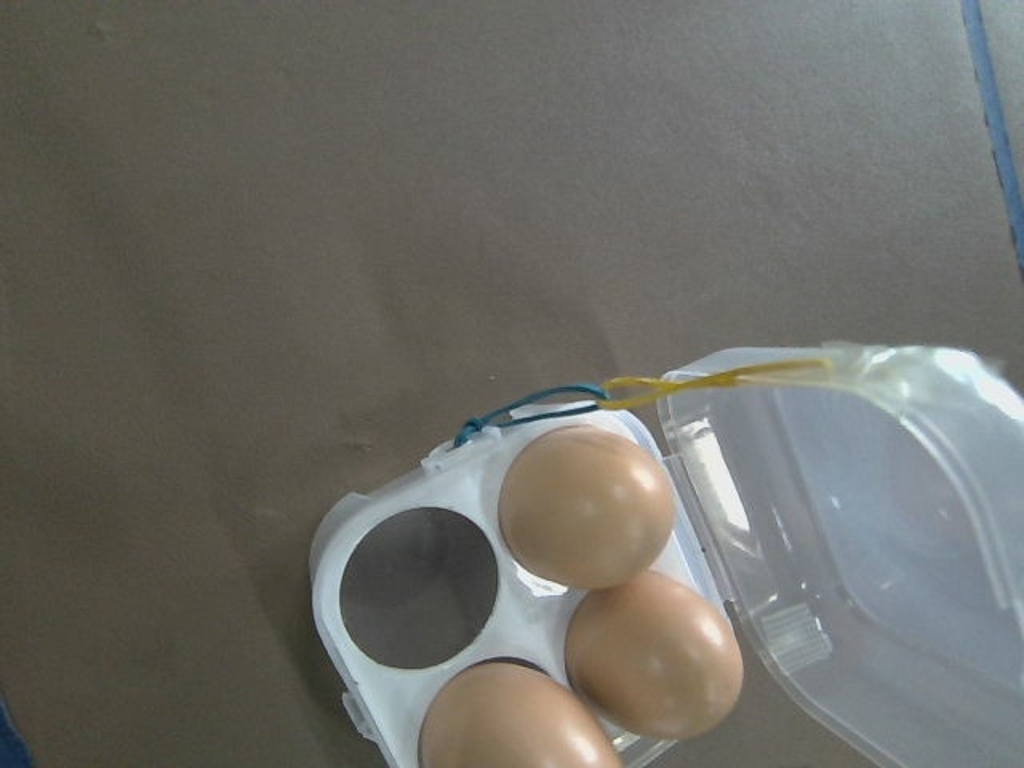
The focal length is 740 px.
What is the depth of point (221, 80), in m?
0.20
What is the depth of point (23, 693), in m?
0.19
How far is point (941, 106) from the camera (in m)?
0.31
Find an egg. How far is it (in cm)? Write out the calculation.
Pixel: (652, 655)
Opposite edges: (605, 712), (706, 600)
Apparent span = √((706 − 605)² + (712 − 600)²) = 151 px
Actual span ≈ 4.1 cm
Distance from the camera = focal length × actual span / apparent span = 740 × 4.1 / 151 = 20.1 cm
